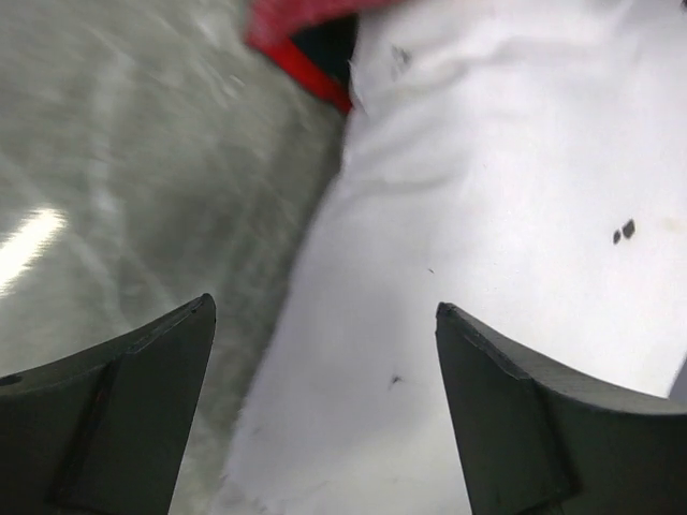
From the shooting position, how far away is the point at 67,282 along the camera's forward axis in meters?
0.24

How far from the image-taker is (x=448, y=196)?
0.623 ft

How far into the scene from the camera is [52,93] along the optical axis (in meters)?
0.23

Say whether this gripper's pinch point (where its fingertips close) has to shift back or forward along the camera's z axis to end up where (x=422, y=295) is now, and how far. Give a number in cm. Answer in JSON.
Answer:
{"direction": "forward", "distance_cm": 4.1}

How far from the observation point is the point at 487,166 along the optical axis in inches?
7.47

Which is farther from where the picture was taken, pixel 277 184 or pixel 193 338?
pixel 277 184

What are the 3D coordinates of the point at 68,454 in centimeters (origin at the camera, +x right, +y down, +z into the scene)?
(-4.7, 3.3, 7.1)

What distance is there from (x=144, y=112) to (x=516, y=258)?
0.758 ft

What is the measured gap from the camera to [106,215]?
0.821 feet

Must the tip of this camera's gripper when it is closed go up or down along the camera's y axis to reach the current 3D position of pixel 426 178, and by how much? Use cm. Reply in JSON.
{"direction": "up", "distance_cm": 5.5}

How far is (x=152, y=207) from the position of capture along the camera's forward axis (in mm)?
262

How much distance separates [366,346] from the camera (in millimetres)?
195

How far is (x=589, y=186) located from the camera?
202 millimetres

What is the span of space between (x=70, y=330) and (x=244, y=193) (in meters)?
0.14

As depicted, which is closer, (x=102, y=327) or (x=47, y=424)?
(x=47, y=424)

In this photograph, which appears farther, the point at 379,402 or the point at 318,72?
the point at 318,72

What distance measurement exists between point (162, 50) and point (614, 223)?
0.911 ft

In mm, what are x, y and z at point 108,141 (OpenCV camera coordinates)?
(-139, -71, 249)

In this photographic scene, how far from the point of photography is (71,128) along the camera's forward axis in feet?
0.79

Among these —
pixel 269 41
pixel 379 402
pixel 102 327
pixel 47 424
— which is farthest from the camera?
pixel 269 41

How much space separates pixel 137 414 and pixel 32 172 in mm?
204

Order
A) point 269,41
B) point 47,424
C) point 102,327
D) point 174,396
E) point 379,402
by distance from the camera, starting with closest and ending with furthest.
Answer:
point 47,424 → point 174,396 → point 379,402 → point 102,327 → point 269,41

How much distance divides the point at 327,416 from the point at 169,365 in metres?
0.10

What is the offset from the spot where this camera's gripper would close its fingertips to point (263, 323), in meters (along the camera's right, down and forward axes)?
(-0.051, 0.028, 0.154)

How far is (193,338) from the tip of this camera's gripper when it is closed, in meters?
0.04

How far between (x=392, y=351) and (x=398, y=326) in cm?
1.2

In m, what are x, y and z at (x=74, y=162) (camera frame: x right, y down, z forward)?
(-0.155, -0.057, 0.241)
